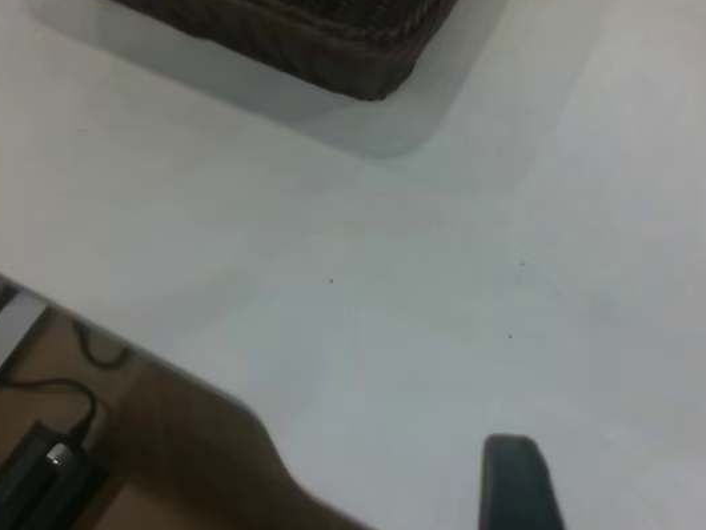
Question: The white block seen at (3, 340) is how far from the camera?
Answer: 136.7 cm

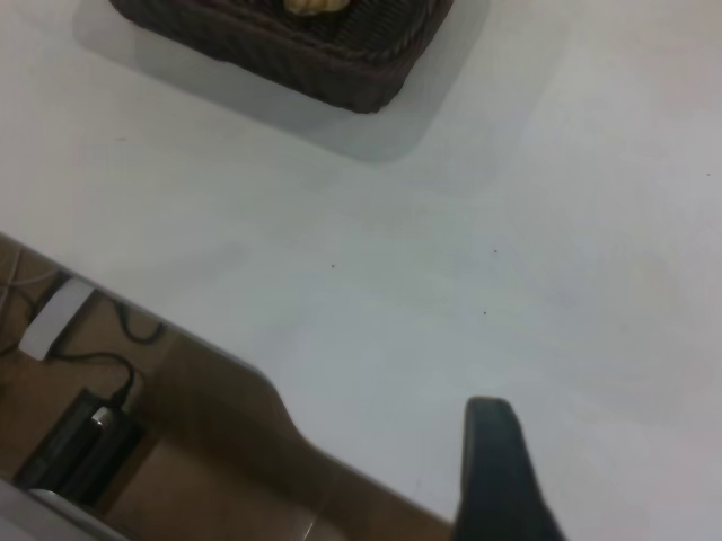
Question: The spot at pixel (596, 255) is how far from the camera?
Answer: 45.8 cm

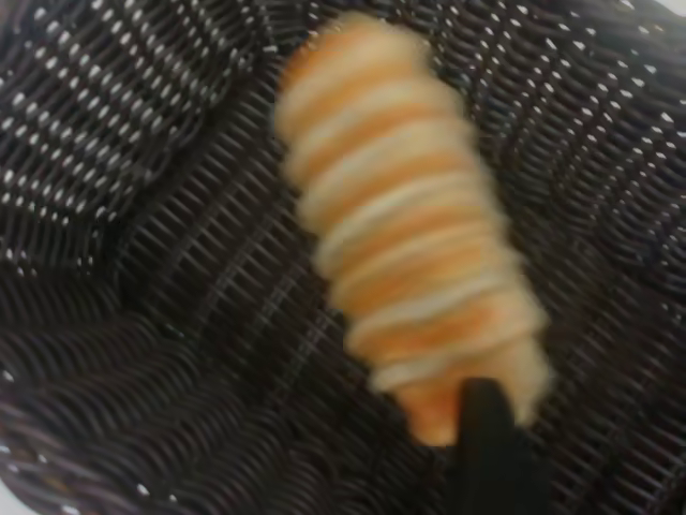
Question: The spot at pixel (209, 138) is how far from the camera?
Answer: 26.9 cm

